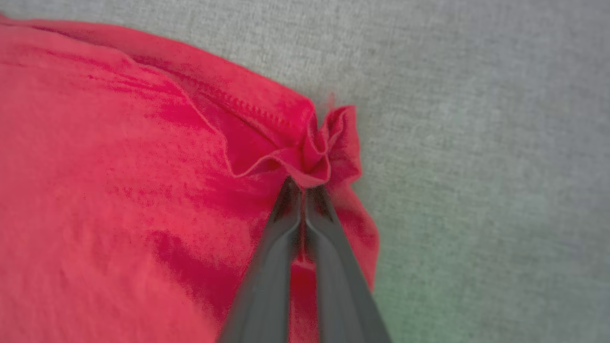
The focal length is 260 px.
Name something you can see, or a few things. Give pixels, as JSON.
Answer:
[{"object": "garment", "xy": [326, 144]}]

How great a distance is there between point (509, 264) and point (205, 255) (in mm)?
115

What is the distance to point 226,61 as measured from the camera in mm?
101

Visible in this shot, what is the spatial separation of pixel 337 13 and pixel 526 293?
0.125m

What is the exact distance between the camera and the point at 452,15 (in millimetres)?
93

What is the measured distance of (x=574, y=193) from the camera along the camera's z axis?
0.296 feet

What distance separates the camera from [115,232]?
4.18 inches

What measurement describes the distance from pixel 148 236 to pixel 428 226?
11.2 centimetres

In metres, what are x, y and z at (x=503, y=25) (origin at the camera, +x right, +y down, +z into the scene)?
(0.073, -0.053, 0.092)

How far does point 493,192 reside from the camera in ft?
0.311

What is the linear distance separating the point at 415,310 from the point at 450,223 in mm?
35

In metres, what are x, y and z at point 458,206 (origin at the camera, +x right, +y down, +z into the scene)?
(0.057, 0.013, 0.096)

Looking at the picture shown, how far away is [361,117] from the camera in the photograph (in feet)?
0.322

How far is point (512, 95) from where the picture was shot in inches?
3.64

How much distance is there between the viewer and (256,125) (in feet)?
0.331
